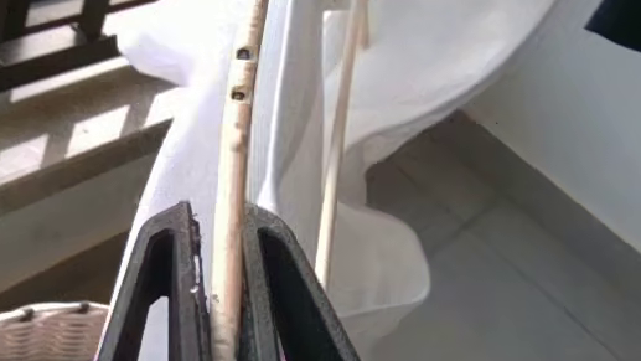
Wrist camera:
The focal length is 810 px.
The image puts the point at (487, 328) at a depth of 1.27 m.
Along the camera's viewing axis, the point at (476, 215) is 1.47 m out.
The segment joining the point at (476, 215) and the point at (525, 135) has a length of 0.16 m.
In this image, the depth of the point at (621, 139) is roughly 1.38 m.
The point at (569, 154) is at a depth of 1.45 m.
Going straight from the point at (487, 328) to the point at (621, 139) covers 0.37 m.
